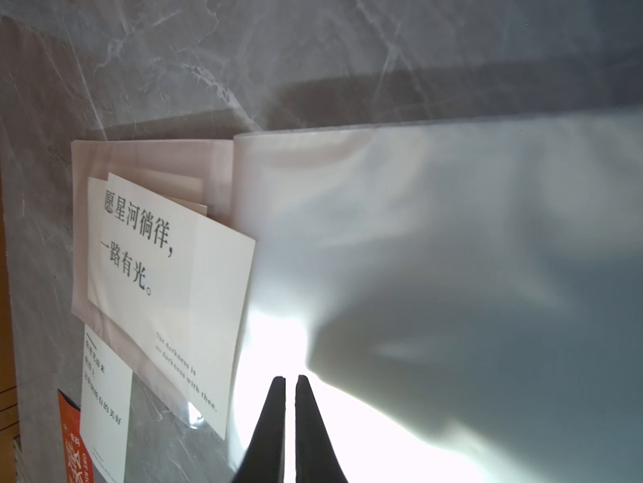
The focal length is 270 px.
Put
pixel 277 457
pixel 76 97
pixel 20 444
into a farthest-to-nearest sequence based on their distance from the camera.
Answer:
1. pixel 20 444
2. pixel 76 97
3. pixel 277 457

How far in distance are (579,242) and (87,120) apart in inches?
12.22

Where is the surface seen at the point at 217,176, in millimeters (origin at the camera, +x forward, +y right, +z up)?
(123, -50, 29)

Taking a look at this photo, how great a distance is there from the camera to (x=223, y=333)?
0.385 ft

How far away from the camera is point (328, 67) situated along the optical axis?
0.110 m

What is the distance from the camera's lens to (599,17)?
78mm

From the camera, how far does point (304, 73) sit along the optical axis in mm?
116

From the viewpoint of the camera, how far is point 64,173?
0.240m

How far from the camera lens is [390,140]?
0.081m

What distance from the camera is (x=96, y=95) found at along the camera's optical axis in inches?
7.77

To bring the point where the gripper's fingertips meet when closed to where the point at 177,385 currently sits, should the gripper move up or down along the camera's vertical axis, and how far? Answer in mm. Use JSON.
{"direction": "down", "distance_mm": 25}

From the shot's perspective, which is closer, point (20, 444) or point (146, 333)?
point (146, 333)

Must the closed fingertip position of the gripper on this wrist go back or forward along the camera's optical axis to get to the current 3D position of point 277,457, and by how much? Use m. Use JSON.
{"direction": "back", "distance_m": 0.033}

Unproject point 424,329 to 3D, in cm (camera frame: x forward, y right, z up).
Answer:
(8.5, 3.0, -2.4)

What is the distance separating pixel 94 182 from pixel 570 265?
0.845 ft

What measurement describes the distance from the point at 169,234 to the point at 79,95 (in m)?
0.193

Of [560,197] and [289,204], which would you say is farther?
[289,204]

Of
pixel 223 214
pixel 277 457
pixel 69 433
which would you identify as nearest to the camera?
pixel 277 457

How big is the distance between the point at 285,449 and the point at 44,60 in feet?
1.280

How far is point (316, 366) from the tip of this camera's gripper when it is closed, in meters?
0.012

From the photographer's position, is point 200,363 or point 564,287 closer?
point 564,287

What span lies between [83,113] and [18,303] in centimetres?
35.8

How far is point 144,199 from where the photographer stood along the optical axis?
146 millimetres

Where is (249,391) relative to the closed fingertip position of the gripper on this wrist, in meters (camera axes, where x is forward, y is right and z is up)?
(0.019, -0.020, -0.011)

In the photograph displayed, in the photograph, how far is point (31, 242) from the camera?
1.014ft

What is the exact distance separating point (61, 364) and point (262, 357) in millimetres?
357

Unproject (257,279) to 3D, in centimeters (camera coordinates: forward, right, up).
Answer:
(10.6, -2.6, -1.4)
